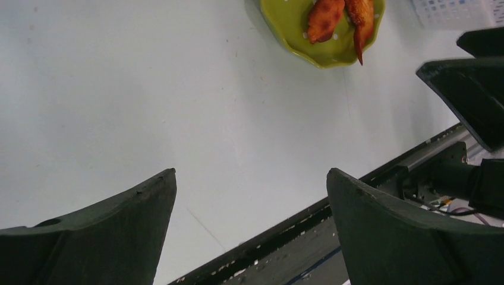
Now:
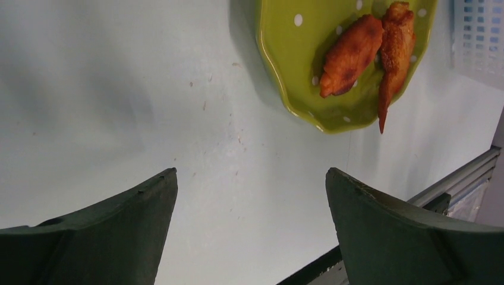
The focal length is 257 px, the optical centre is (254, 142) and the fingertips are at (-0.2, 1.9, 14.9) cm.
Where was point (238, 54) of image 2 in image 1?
[252, 23]
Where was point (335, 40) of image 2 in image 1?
[312, 6]
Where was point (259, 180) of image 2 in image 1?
[279, 109]
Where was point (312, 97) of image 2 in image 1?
[306, 46]
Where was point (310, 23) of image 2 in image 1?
out of view
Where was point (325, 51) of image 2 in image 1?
[307, 14]
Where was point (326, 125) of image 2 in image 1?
[319, 63]
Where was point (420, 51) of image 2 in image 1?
[380, 8]
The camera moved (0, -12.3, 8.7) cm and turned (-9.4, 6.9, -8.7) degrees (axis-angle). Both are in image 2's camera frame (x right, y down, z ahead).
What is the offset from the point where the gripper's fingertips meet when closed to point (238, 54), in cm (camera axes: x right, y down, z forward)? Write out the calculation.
Match in image 1: (252, 23)
Lens distortion: small
Without the rotation = (252, 23) rotated by (9.4, -6.9, 8.7) degrees = (243, -35)
Shift in y = -35 − 54 = -89 px
Pixels from centre = -35 − 142 = -177 px
Depth = (focal length × move down − pixels from centre × move ahead) ÷ shift = (257 × (-12.3) − (-177) × 8.7) ÷ (-89) = (-3161.1 − (-1539.9)) ÷ (-89) = -1621.2 ÷ (-89) = 18.2 cm
Right of the camera = (x − centre x) × depth ÷ focal length = (238 − 254) × 18.2 ÷ 257 = -1.1 cm
Down from the camera = (y − centre y) × depth ÷ focal length = (54 − 142) × 18.2 ÷ 257 = -6.2 cm
Offset = (right, down, depth) − fingertips = (-1.1, -6.2, 18.2) − (-0.2, 1.9, 14.9) = (-0.9, -8.1, 3.3) cm
Between the fingers? no
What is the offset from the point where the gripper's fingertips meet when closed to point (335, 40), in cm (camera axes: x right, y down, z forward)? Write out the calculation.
Match in image 1: (312, 6)
Lens distortion: small
Without the rotation = (312, 6) rotated by (9.4, -6.9, 8.7) degrees = (309, -40)
Shift in y = -40 − 40 = -80 px
Pixels from centre = -40 − 142 = -182 px
Depth = (focal length × move down − pixels from centre × move ahead) ÷ shift = (257 × (-12.3) − (-182) × 8.7) ÷ (-80) = (-3161.1 − (-1583.4)) ÷ (-80) = -1577.7 ÷ (-80) = 19.7 cm
Right of the camera ≈ 6.3 cm
Down from the camera ≈ -8.0 cm
Offset = (right, down, depth) − fingertips = (6.3, -8.0, 19.7) − (-0.2, 1.9, 14.9) = (6.5, -9.9, 4.8) cm
Between the fingers? no
